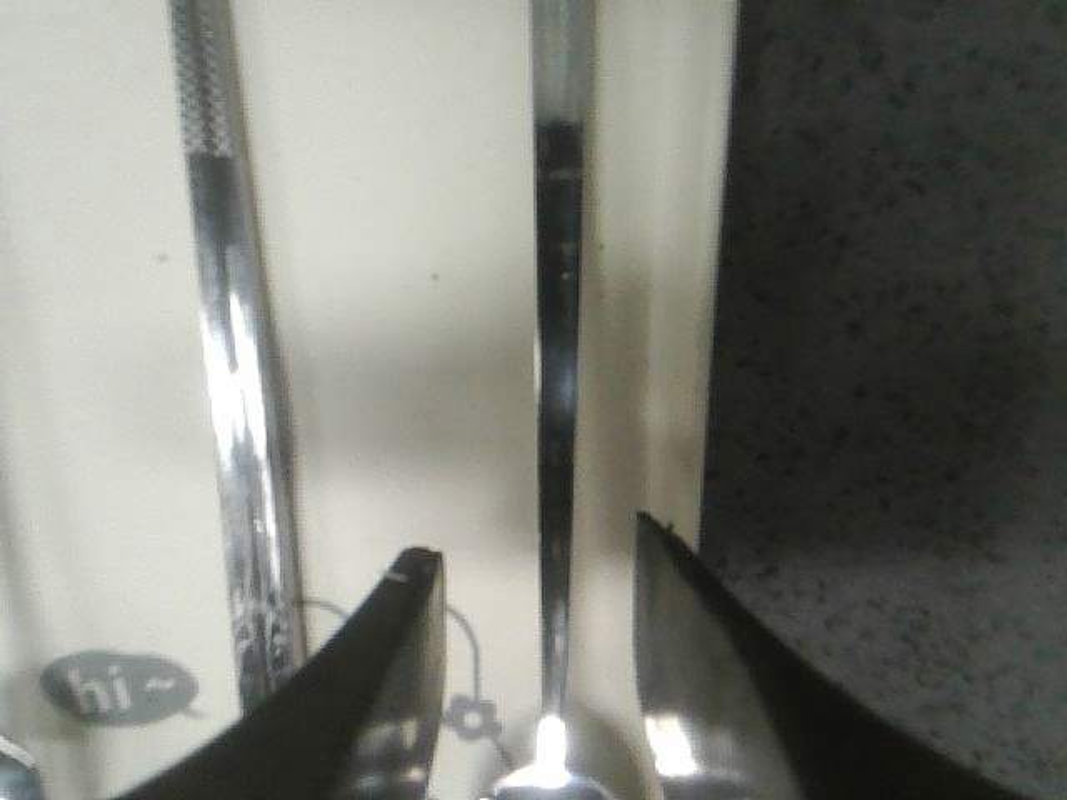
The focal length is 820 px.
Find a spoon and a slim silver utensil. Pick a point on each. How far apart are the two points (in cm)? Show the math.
Spoon: at (561, 132), depth ≈ 13.3 cm
Slim silver utensil: at (235, 325), depth ≈ 14.5 cm
Difference across the image ≈ 6.4 cm
Depth difference = 14.5 - 13.3 = 1.2 cm
Distance = sqrt(difference across the image^2 + depth difference^2) = sqrt(6.4^2 + 1.2^2) = 6.5 cm
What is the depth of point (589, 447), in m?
0.149
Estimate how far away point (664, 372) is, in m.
0.141
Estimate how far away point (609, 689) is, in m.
0.163
